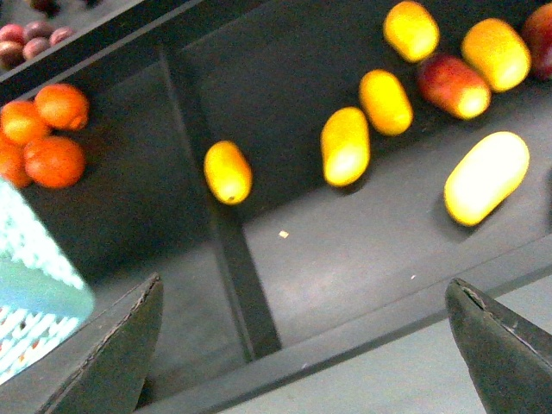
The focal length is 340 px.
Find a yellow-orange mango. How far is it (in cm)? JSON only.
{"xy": [228, 172], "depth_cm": 51.3}
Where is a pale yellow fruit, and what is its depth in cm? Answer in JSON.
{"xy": [486, 176], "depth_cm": 38.7}
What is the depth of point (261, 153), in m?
0.563
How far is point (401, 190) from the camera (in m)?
0.459
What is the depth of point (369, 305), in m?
0.409
